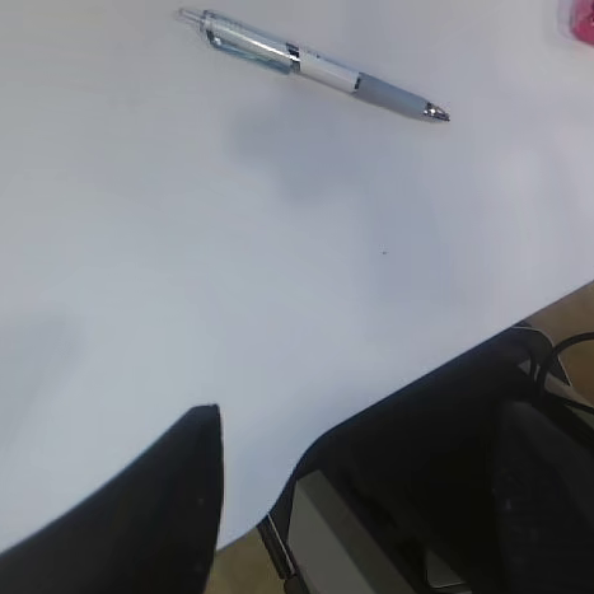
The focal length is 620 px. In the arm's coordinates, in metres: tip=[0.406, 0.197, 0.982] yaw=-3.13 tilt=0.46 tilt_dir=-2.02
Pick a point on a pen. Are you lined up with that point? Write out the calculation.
Pen: at (230, 37)
Going straight down, the gripper lands at: (269, 363)
Offset right in the picture: about -0.021 m
Offset up in the picture: about 0.167 m
Picture right, in the arm's axes = (cos(yaw), sin(yaw)) = (cos(-3.13), sin(-3.13)) = (-1.000, -0.012)
Picture up, in the arm's axes = (-sin(yaw), cos(yaw)) = (0.012, -1.000)
Move = offset right * picture right + offset up * picture up = -0.021 * (-1.000, -0.012) + 0.167 * (0.012, -1.000) = (0.023, -0.167) m
New position = tip + move = (0.406, 0.197) + (0.023, -0.167) = (0.429, 0.030) m
Length of the move = sqrt(0.023^2 + (-0.167)^2) = 0.169 m
Lined up (within 0.02 m)? 0.169 >= 0.02, so no
